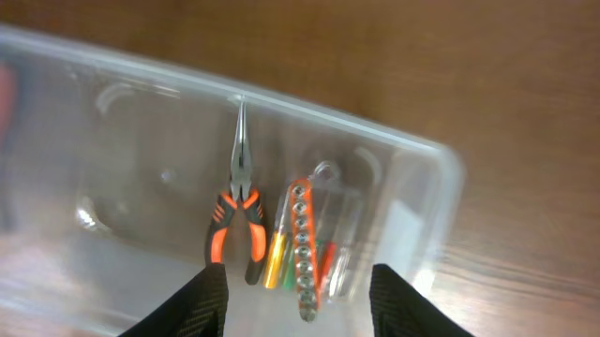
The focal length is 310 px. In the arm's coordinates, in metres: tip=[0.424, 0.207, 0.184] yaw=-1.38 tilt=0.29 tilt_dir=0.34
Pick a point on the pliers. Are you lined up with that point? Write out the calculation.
Pliers: at (242, 193)
Spot straight below the gripper: (307, 173)
Error right in the picture ≈ -0.058 m
Error up in the picture ≈ -0.014 m
Picture right, in the arm's axes = (cos(yaw), sin(yaw)) = (cos(-1.38), sin(-1.38)) = (0.190, -0.982)
Picture up, in the arm's axes = (-sin(yaw), cos(yaw)) = (0.982, 0.190)
Move = error right * picture right + error up * picture up = -0.058 * (0.190, -0.982) + (-0.014) * (0.982, 0.190) = (-0.025, 0.054) m
Goal = tip + move = (0.424, 0.207) + (-0.025, 0.054) = (0.399, 0.261) m
Distance to move = sqrt((-0.025)^2 + 0.054^2) = 0.060 m
Lined up (within 0.02 m)? 0.060 >= 0.02, so no
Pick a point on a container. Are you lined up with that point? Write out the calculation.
Container: at (117, 137)
Spot straight below the gripper: (307, 173)
Error right in the picture ≈ -0.189 m
Error up in the picture ≈ 0.033 m
Picture right, in the arm's axes = (cos(yaw), sin(yaw)) = (cos(-1.38), sin(-1.38)) = (0.190, -0.982)
Picture up, in the arm's axes = (-sin(yaw), cos(yaw)) = (0.982, 0.190)
Move = error right * picture right + error up * picture up = -0.189 * (0.190, -0.982) + 0.033 * (0.982, 0.190) = (-0.004, 0.192) m
Goal = tip + move = (0.424, 0.207) + (-0.004, 0.192) = (0.420, 0.399) m
Distance to move = sqrt((-0.004)^2 + 0.192^2) = 0.192 m
Lined up (within 0.02 m)? 0.192 >= 0.02, so no
